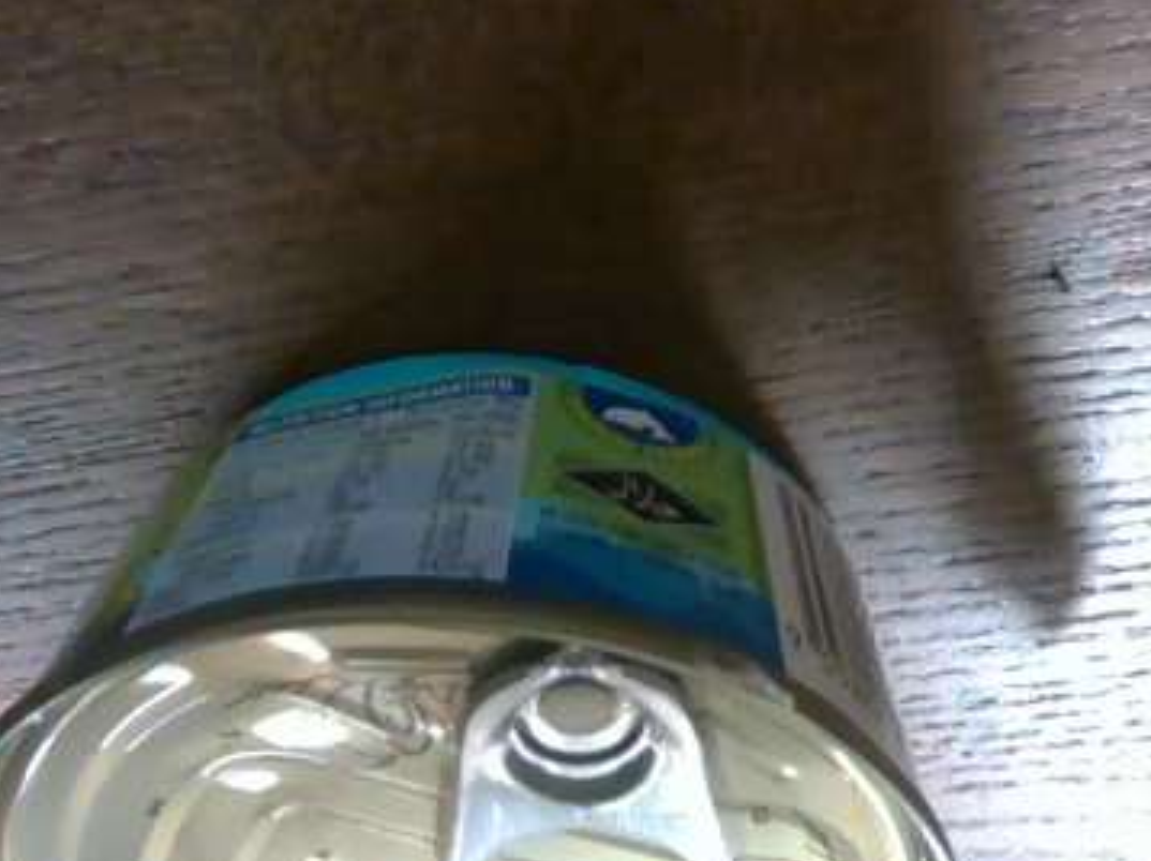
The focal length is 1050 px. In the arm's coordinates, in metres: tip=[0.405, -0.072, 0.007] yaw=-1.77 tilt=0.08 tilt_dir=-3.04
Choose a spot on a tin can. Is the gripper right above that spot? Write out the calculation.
Tin can: pixel (454, 734)
Going straight down, the gripper lands at: (631, 787)
Gap right in the image ≈ -0.012 m
Gap up in the image ≈ 0.023 m
Image right, in the arm's axes = (cos(yaw), sin(yaw)) = (cos(-1.77), sin(-1.77)) = (-0.198, -0.980)
Image up, in the arm's axes = (-sin(yaw), cos(yaw)) = (0.980, -0.198)
Move = gap right × image right + gap up × image up = -0.012 × (-0.198, -0.980) + 0.023 × (0.980, -0.198) = (0.025, 0.007) m
Goal = tip + move = (0.405, -0.072) + (0.025, 0.007) = (0.430, -0.065) m
Length of the move = √(0.025² + 0.007²) = 0.026 m
Lined up (within 0.02 m)? 0.026 ≥ 0.02, so no
